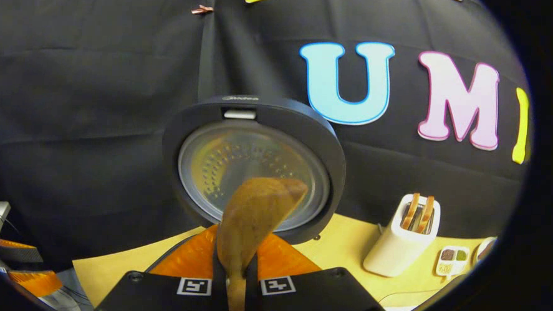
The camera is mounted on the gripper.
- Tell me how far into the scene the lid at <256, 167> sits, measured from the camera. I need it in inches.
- 9.6 in
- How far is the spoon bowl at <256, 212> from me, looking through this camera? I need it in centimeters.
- 9.7 cm
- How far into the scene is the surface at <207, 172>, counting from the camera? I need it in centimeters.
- 26.0 cm
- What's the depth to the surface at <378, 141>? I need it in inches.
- 23.0 in
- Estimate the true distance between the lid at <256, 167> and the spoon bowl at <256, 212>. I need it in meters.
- 0.149 m
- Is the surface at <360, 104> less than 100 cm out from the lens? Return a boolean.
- true
